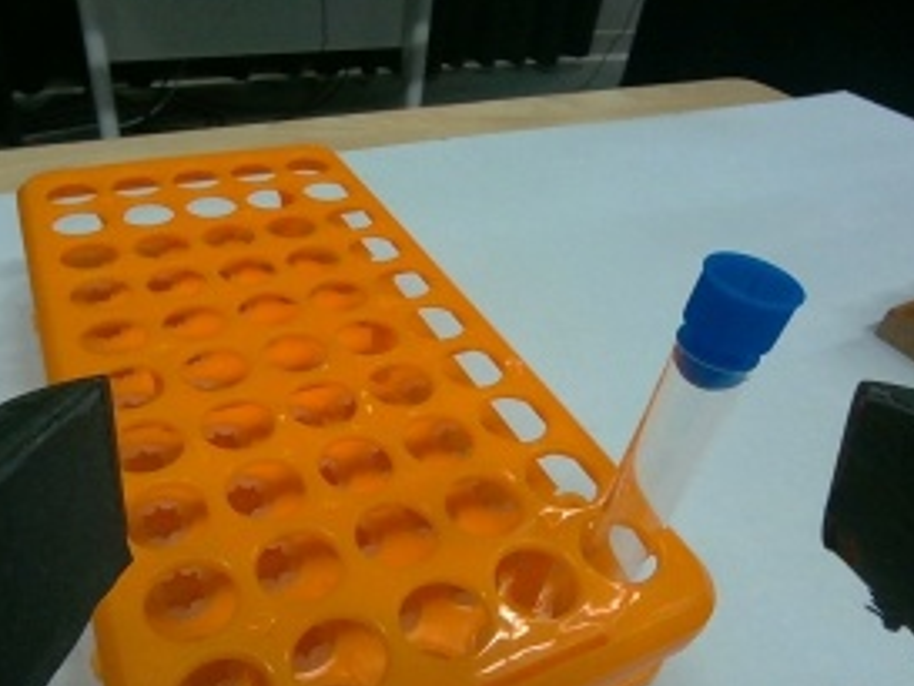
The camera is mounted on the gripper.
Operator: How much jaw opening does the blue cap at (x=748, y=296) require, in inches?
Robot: 0.6 in.
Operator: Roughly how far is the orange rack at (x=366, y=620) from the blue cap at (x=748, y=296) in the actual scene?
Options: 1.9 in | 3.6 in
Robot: 3.6 in
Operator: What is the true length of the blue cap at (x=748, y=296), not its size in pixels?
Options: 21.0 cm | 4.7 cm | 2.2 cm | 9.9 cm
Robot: 2.2 cm
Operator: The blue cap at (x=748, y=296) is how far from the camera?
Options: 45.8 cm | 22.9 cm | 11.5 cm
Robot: 11.5 cm
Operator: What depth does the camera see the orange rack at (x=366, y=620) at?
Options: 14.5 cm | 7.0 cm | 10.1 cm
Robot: 14.5 cm
